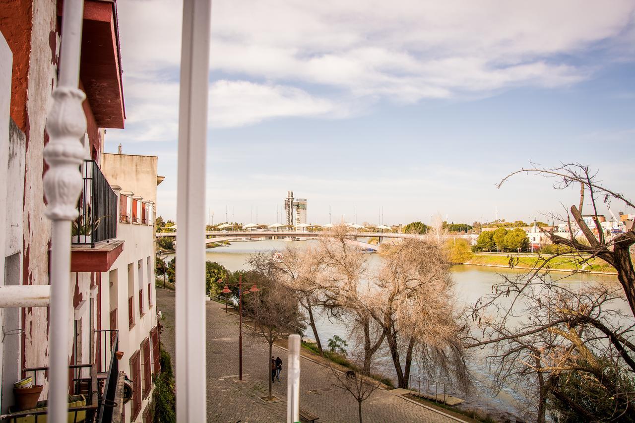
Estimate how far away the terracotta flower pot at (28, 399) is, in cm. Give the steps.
Opposite edges: (13, 390), (42, 390)
True span: about 20.5 cm
Span in the image = 42 - 13 = 29 px
Focal length: about 450 px
Depth = focal length * true span / span in the image = 450 * 20.5 / 29 = 318.1 cm
